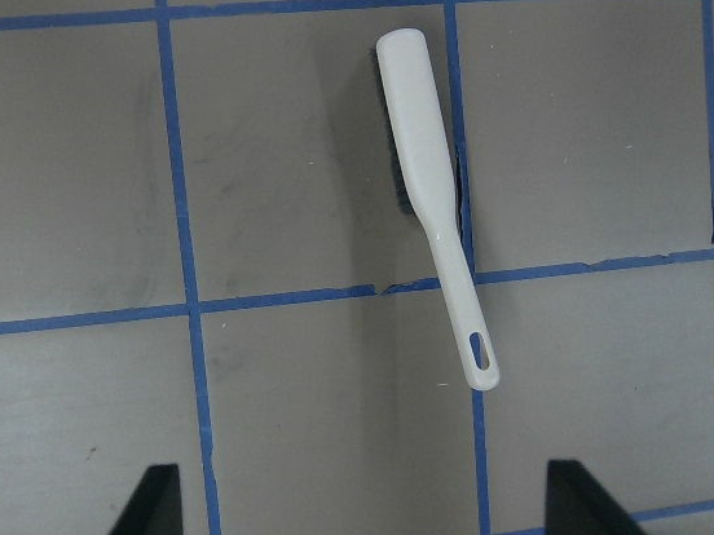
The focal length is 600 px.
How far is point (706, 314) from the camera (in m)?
0.55
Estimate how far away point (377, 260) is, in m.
0.51
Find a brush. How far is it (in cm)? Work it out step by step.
Position in the image: (409, 89)
Endpoints: (392, 31), (471, 386)
Size in pixels = √((471 - 392)² + (386 - 31)²) = 364 px
Real size ≈ 27.2 cm
Depth = focal length × real size / size in pixels = 600 × 27.2 / 364 = 44.8 cm
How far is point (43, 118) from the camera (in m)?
0.47
